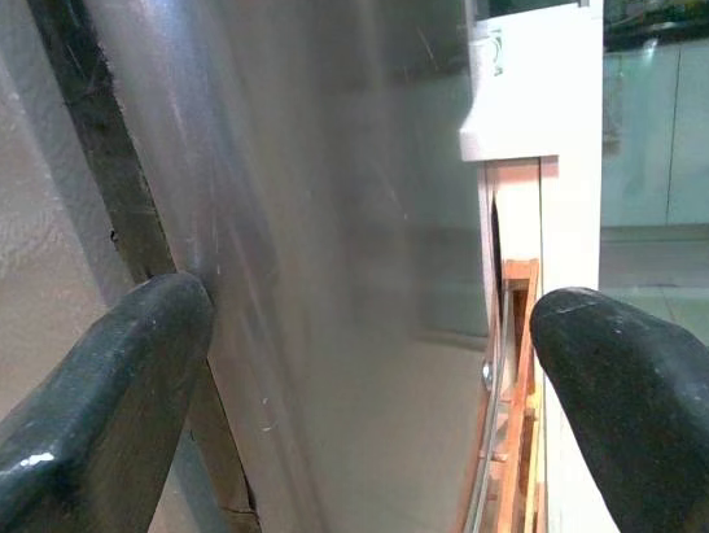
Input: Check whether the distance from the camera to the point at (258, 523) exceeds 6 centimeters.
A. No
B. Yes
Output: B. Yes
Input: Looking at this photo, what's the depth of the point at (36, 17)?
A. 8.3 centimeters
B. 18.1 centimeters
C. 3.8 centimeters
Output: A. 8.3 centimeters
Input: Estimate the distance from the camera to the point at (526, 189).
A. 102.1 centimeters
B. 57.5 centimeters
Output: B. 57.5 centimeters
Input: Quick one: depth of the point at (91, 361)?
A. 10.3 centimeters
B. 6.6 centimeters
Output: B. 6.6 centimeters
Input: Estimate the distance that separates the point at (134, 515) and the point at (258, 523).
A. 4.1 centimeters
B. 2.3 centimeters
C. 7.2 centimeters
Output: C. 7.2 centimeters
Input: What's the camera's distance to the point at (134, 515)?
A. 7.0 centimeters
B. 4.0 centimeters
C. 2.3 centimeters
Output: A. 7.0 centimeters
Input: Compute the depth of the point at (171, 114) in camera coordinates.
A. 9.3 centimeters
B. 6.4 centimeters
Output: A. 9.3 centimeters
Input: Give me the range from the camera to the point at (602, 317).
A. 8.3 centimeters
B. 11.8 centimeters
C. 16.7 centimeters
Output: A. 8.3 centimeters
